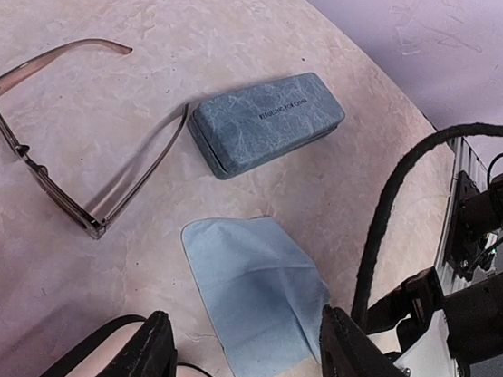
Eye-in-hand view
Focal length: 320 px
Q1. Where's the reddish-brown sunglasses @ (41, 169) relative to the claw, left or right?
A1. left

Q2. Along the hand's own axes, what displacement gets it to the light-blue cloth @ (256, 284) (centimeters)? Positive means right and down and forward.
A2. (1.0, 10.4, 11.6)

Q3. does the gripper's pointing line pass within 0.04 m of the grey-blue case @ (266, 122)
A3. yes

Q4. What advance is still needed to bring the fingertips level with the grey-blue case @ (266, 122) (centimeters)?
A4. 20.3

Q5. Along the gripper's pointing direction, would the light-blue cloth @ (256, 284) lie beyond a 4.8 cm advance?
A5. yes

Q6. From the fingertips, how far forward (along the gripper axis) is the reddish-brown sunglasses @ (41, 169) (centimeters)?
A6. 10.2

